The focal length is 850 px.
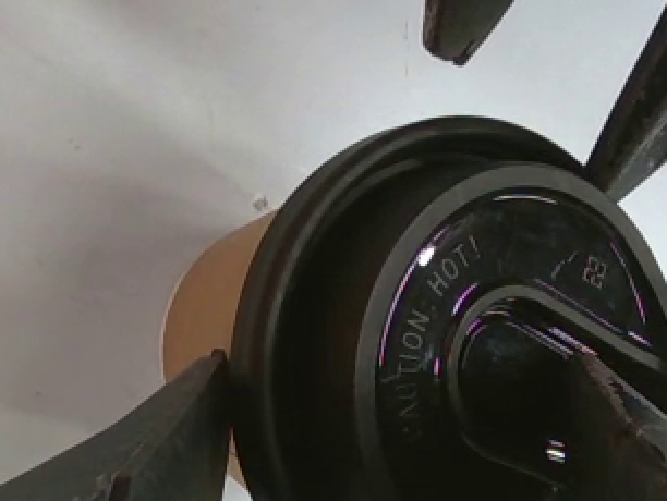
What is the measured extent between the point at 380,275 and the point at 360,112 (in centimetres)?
12.9

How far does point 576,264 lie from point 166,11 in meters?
0.130

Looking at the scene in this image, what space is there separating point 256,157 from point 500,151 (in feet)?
0.300

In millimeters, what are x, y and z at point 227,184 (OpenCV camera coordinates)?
(-27, -17, 225)

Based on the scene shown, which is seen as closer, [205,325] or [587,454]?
[587,454]

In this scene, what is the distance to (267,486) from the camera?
0.420 feet

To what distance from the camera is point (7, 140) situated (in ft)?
0.659

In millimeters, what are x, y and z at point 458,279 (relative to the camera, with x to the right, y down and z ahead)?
(20, 5, 133)

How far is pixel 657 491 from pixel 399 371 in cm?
4.6

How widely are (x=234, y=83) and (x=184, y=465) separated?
0.135m

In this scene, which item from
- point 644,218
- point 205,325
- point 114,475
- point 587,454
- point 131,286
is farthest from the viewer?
point 644,218

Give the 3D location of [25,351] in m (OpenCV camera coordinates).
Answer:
(-0.070, 0.023, 0.199)

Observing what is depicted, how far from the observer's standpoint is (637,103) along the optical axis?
0.437ft

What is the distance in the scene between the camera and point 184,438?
0.115m

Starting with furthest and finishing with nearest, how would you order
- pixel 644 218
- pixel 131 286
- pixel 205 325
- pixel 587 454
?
pixel 644 218
pixel 131 286
pixel 205 325
pixel 587 454

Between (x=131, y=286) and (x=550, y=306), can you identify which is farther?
(x=131, y=286)

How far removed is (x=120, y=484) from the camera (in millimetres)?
93

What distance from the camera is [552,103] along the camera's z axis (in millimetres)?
282

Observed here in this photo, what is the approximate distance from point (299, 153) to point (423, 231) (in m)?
0.113

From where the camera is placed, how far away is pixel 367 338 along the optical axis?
0.124 meters

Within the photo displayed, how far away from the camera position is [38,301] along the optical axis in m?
0.201

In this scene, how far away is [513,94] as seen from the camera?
0.898 ft

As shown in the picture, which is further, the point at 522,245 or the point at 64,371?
the point at 64,371
